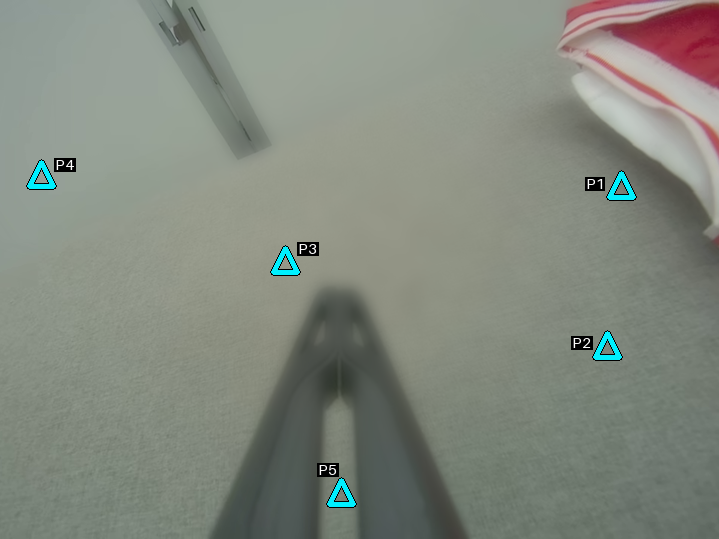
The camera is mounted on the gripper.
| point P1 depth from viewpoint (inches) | 7.8 |
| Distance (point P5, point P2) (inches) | 4.5 |
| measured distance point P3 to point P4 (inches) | 29.0 |
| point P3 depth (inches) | 9.4 |
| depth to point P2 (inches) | 5.8 |
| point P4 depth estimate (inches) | 25.9 |
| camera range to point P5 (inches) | 5.5 |
